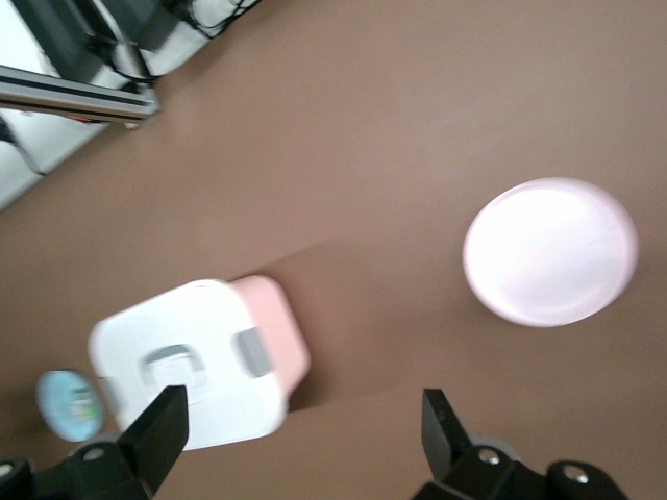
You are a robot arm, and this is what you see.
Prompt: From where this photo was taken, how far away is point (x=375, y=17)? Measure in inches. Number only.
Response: 21.5

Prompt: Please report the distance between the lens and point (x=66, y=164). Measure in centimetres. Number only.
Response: 84.2

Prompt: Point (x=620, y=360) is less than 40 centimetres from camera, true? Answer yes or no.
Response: No

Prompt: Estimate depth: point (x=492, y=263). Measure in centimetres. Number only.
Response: 54.1

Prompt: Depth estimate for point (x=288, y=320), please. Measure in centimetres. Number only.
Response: 66.2

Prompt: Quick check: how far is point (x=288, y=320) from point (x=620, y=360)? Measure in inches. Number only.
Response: 18.4

